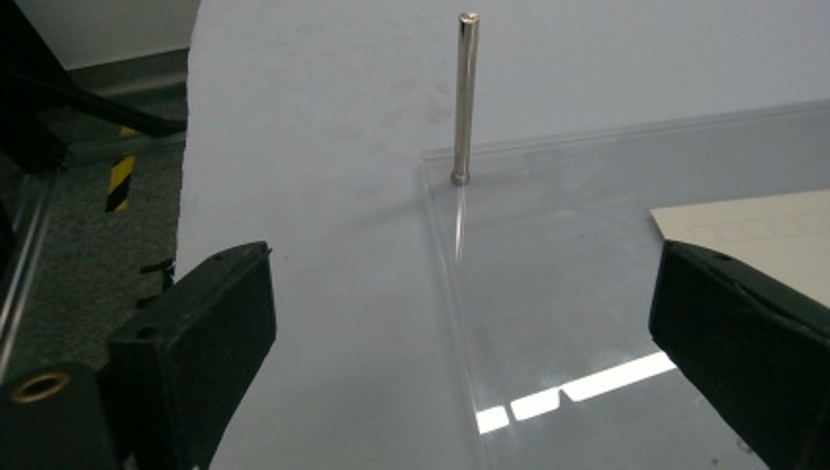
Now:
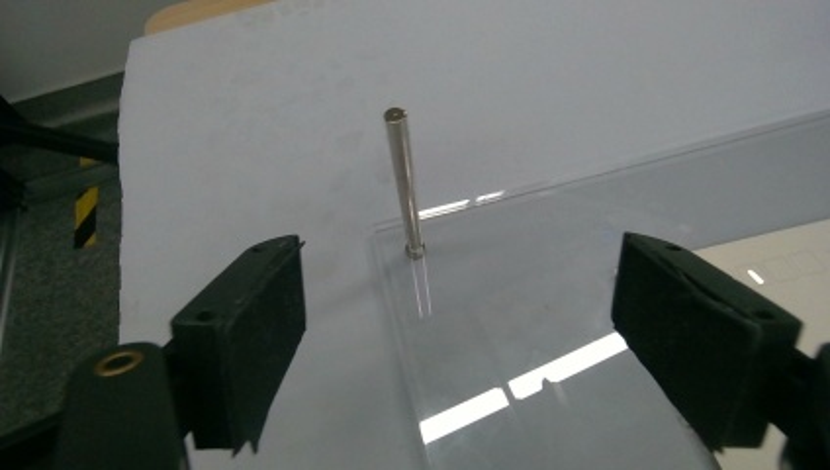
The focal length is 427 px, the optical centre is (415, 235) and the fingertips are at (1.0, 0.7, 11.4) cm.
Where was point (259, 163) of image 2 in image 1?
[315, 98]
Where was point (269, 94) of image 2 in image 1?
[329, 42]
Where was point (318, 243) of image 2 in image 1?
[368, 167]
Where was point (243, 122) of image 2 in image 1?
[303, 63]
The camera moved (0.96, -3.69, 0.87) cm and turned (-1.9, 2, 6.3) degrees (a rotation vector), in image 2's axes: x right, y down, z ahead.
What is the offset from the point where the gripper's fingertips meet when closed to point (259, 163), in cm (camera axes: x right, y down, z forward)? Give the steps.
In image 1: (315, 98)
Lens distortion: small
With the camera's turn undone = (315, 98) rotated by (1.9, -2, -6.3) degrees = (282, 94)
Parallax in y = 94 - 163 = -69 px
Pixels from centre = 94 - 235 = -141 px
Depth = (focal length × move down - pixels from centre × move ahead) / parallax = (427 × (-3.69) - (-141) × 0.87) / (-69) = (-1575.63 - (-122.67)) / (-69) = -1452.96 / (-69) = 21.1 cm
Right of the camera = (x - centre x) × depth / focal length = (259 - 415) × 21.1 / 427 = -7.7 cm
Down from the camera = (y - centre y) × depth / focal length = (163 - 235) × 21.1 / 427 = -3.6 cm
From the fingertips = (right, down, depth) - fingertips = (-7.7, -3.6, 21.1) - (1.0, 0.7, 11.4) = (-8.7, -4.3, 9.7) cm
Between the fingers? no
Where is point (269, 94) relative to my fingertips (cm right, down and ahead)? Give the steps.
In image 1: (329, 42)
Lens distortion: small
With the camera's turn undone = (329, 42) rotated by (1.9, -2, -6.3) degrees = (290, 35)
Parallax in y = 35 - 94 = -59 px
Pixels from centre = 35 - 235 = -200 px
Depth = (focal length × move down - pixels from centre × move ahead) / parallax = (427 × (-3.69) - (-200) × 0.87) / (-59) = (-1575.63 - (-174)) / (-59) = -1401.63 / (-59) = 23.8 cm
Right of the camera = (x - centre x) × depth / focal length = (269 - 415) × 23.8 / 427 = -8.1 cm
Down from the camera = (y - centre y) × depth / focal length = (94 - 235) × 23.8 / 427 = -7.9 cm
From the fingertips = (right, down, depth) - fingertips = (-8.1, -7.9, 23.8) - (1.0, 0.7, 11.4) = (-9.1, -8.6, 12.4) cm
Between the fingers? no
